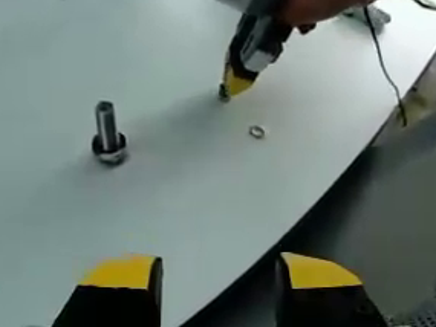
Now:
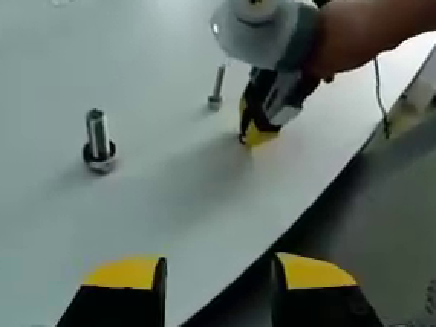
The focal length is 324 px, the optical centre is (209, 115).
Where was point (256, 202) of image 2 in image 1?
[266, 194]
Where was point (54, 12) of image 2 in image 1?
[62, 6]
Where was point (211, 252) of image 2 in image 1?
[221, 245]
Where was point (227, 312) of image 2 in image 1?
[236, 306]
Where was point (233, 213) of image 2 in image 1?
[242, 205]
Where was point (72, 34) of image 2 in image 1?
[80, 27]
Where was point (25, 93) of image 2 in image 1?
[33, 87]
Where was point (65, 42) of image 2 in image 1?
[73, 34]
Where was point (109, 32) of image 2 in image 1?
[117, 25]
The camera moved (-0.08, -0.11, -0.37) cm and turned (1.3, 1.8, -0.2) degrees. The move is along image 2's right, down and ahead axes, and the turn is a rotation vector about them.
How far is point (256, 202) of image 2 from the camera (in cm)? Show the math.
In image 1: (266, 194)
Lens distortion: small
Corrected for the turn = (266, 194) rotated by (-1.3, -1.8, 0.2) degrees = (256, 202)
Parallax in x = 256 - 256 = 0 px, too small to triangulate
Estimated depth ≈ 32.6 cm
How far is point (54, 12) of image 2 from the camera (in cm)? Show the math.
In image 1: (62, 6)
Lens distortion: too large to triangulate
Estimated depth ≈ 56.0 cm
